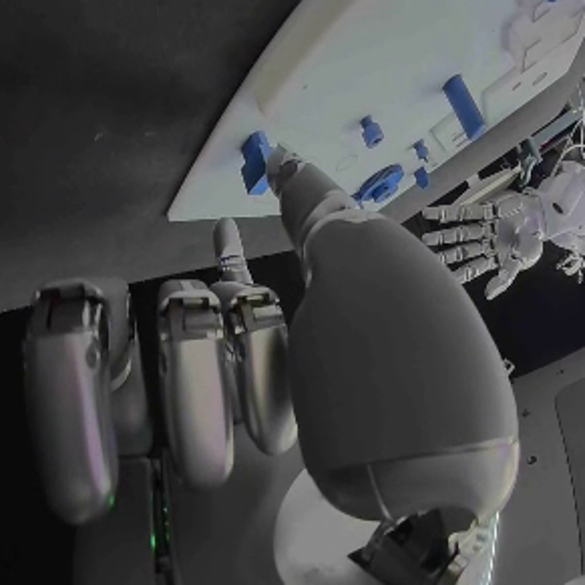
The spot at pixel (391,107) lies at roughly 15.3cm from the camera.
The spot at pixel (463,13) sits 9.3cm from the camera.
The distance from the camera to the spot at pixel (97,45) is 6.7cm.
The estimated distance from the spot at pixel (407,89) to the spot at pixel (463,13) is 5.3cm.
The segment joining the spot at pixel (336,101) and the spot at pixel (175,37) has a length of 8.5cm.
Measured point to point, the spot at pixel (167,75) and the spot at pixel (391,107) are 13.6cm apart.
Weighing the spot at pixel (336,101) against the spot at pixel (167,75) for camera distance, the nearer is the spot at pixel (167,75).
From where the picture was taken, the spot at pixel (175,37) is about 8.2cm away.
